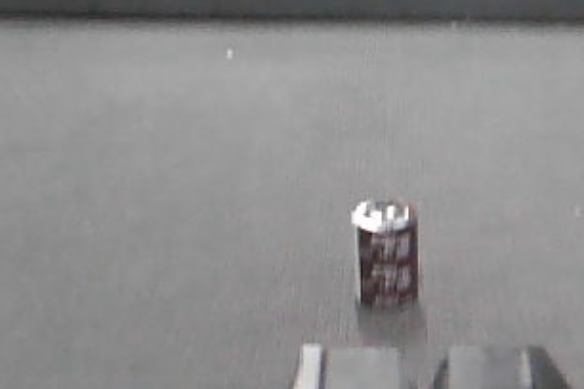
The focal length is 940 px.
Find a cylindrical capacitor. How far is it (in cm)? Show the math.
Position in the image: (388, 237)
Opposite edges: (382, 201), (390, 307)
Size in the image = sqrt((390 - 382)^2 + (307 - 201)^2) = 106 px
Physical size ≈ 5.0 cm
Distance = focal length * physical size / size in the image = 940 * 5.0 / 106 = 44.3 cm
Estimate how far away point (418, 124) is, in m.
0.657
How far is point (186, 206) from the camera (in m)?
0.534
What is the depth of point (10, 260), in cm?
47.9
